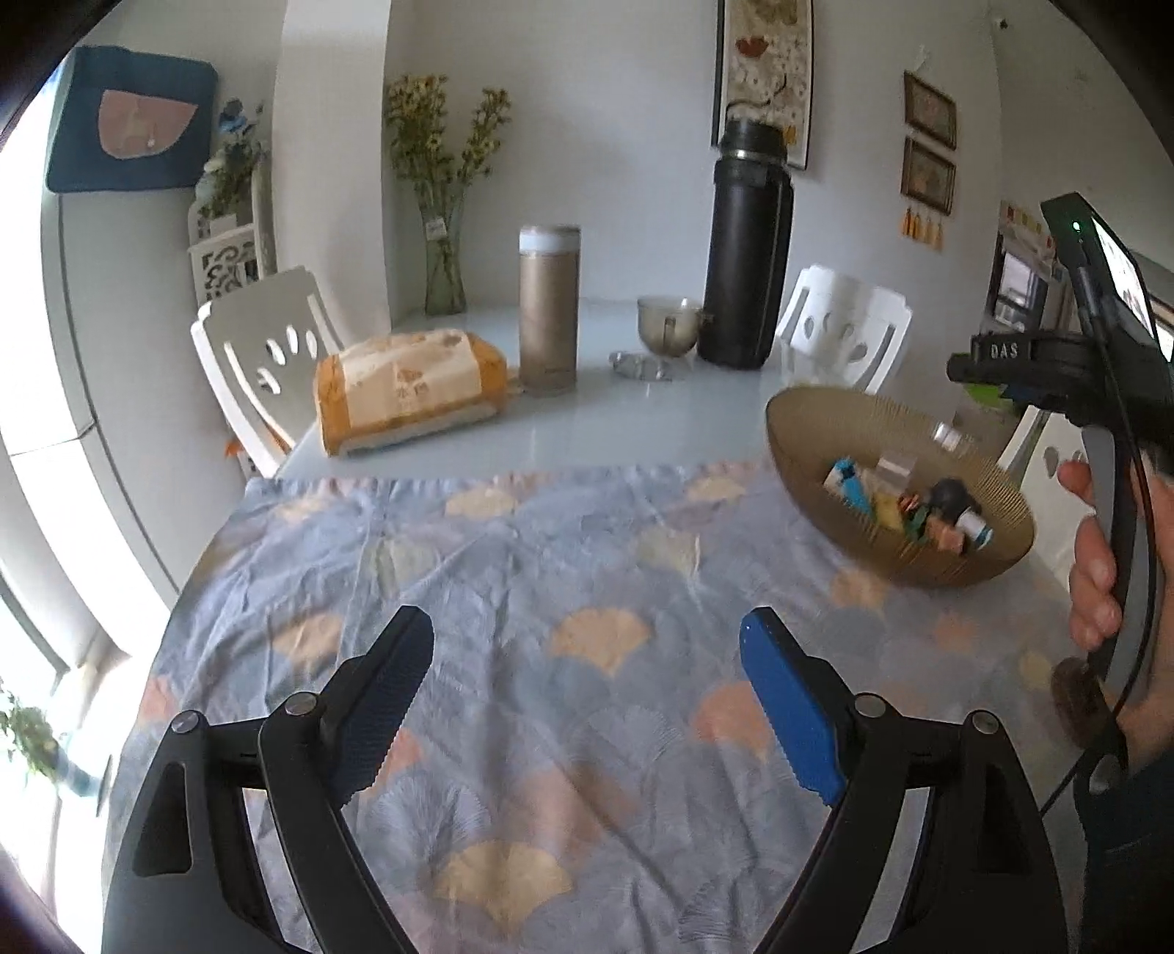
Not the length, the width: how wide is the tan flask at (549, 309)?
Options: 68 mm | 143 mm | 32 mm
68 mm

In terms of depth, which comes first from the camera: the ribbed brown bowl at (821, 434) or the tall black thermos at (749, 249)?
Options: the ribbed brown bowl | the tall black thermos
the ribbed brown bowl

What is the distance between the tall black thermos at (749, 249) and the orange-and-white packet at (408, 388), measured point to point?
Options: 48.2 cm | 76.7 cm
48.2 cm

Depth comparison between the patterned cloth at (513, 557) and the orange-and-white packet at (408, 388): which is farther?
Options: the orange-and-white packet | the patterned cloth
the orange-and-white packet

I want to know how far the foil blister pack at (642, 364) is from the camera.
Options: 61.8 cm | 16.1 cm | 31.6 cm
61.8 cm

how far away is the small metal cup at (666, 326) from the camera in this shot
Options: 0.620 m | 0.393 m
0.620 m

